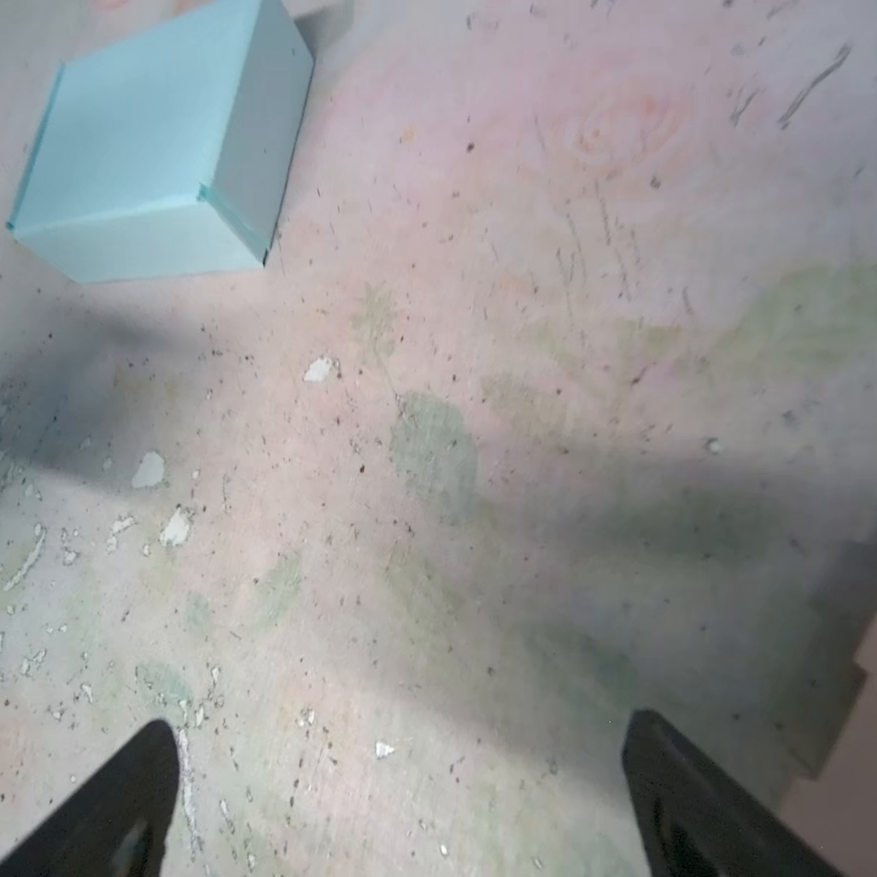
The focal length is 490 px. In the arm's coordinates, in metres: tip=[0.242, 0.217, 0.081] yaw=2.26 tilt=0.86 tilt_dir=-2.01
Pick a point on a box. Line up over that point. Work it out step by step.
Box: pixel (151, 193)
Spot straight below the gripper: (490, 691)
Error right in the image ~ -0.129 m
Error up in the image ~ 0.191 m
Image right, in the arm's axes = (cos(yaw), sin(yaw)) = (cos(2.26), sin(2.26)) = (-0.636, 0.772)
Image up, in the arm's axes = (-sin(yaw), cos(yaw)) = (-0.772, -0.636)
Move = error right * image right + error up * image up = -0.129 * (-0.636, 0.772) + 0.191 * (-0.772, -0.636) = (-0.065, -0.221) m
New position = tip + move = (0.242, 0.217) + (-0.065, -0.221) = (0.177, -0.004) m
Distance to move = sqrt((-0.065)**2 + (-0.221)**2) = 0.230 m
Lined up before moving (within 0.02 m)? 0.230 >= 0.02, so no
